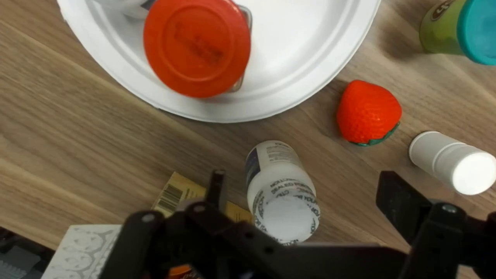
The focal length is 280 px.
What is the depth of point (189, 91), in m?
0.120
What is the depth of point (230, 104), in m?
0.213
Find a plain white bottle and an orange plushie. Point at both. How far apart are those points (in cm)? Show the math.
Plain white bottle: at (451, 162), depth: about 19.9 cm
Orange plushie: at (368, 112), depth: about 19.5 cm
Gap in the image plane: about 6.9 cm
Depth gap = 19.9 - 19.5 = 0.4 cm
Total distance = sqrt(gap in the image plane^2 + depth gap^2) = sqrt(6.9^2 + 0.4^2) = 6.9 cm
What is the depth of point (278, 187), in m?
0.167
